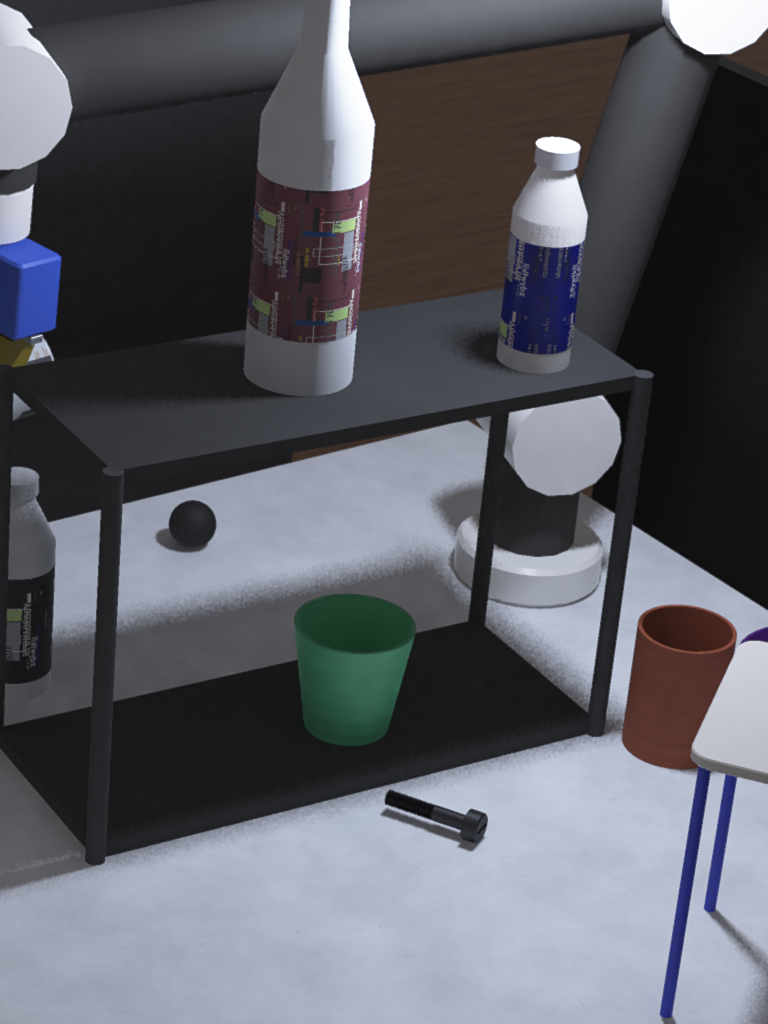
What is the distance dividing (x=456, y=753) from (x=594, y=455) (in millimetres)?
315

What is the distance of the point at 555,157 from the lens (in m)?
1.997

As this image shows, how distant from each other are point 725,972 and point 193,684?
48.6cm

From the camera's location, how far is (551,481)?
2.333 metres

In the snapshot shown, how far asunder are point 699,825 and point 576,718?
0.382 m

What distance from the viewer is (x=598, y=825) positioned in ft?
6.872

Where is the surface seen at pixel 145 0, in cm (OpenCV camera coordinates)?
(-21.5, -46.1, 262.0)

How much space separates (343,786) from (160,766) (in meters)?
0.133

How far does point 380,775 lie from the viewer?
2111 millimetres

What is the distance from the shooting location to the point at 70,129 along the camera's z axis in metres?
2.630

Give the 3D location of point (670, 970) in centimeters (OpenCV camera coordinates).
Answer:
(18.5, 29.7, 187.9)

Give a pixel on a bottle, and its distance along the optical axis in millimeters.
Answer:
(29, 591), 2140 millimeters

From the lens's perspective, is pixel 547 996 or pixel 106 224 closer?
pixel 547 996

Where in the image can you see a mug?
[674, 681]

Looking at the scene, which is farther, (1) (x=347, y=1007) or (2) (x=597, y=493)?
(2) (x=597, y=493)

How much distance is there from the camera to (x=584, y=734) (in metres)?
2.205

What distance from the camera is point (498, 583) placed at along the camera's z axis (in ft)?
7.780

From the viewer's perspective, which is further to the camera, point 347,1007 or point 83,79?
point 83,79

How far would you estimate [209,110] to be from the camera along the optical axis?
2716 mm
